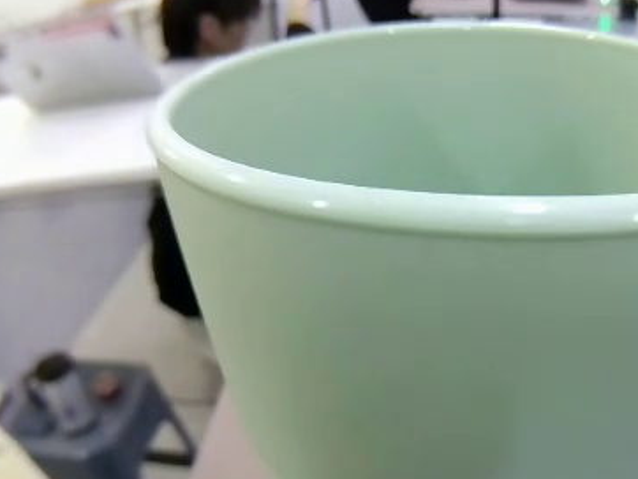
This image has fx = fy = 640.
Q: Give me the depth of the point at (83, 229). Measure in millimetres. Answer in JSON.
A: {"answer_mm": 1181}
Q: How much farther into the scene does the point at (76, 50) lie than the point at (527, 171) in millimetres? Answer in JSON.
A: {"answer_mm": 837}
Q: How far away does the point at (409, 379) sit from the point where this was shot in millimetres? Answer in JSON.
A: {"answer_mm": 56}
